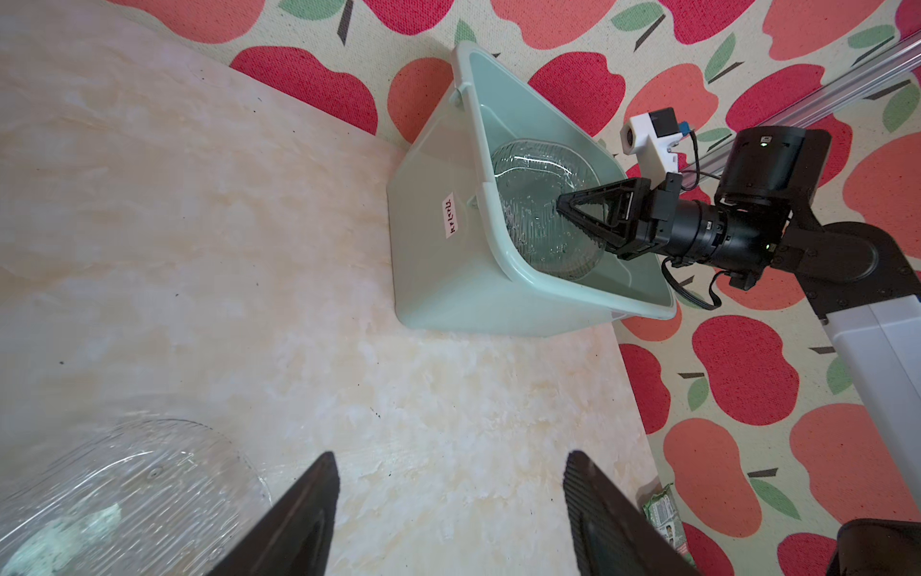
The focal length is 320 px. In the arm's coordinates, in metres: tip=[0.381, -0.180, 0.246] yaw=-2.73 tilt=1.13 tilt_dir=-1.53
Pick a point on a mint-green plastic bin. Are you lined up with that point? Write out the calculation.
Mint-green plastic bin: at (465, 282)
Where the gripper would land, going straight down: (272, 482)
Gap right in the image ≈ 0.093 m
Gap up in the image ≈ 0.140 m
Image right, in the arm's axes = (cos(yaw), sin(yaw)) = (cos(-2.73), sin(-2.73)) = (-0.916, -0.400)
Image up, in the arm's axes = (-sin(yaw), cos(yaw)) = (0.400, -0.916)
Move = gap right · image right + gap up · image up = 0.093 · (-0.916, -0.400) + 0.140 · (0.400, -0.916) = (-0.029, -0.165) m
New position = tip + move = (0.381, -0.180) + (-0.029, -0.165) = (0.352, -0.345) m
Length of the move = √((-0.029)² + (-0.165)²) = 0.168 m
Lined up (within 0.02 m)? 0.168 ≥ 0.02, so no
